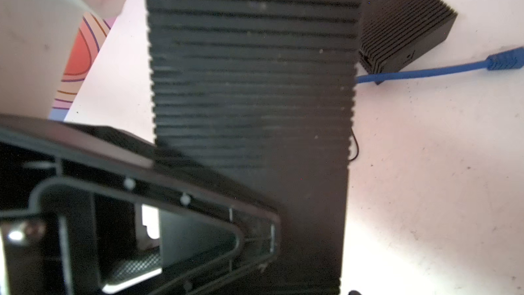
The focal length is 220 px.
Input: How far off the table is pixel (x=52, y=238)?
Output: 0.194 metres.
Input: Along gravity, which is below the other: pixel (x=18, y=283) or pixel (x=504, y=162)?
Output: Pixel (x=504, y=162).
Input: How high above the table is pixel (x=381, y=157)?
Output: 0.000 metres.
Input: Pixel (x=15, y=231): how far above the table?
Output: 0.203 metres.
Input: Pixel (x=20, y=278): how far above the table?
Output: 0.199 metres.
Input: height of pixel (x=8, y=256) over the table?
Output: 0.203 metres.
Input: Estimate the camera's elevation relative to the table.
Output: 0.230 metres.
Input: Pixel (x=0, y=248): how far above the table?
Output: 0.204 metres.
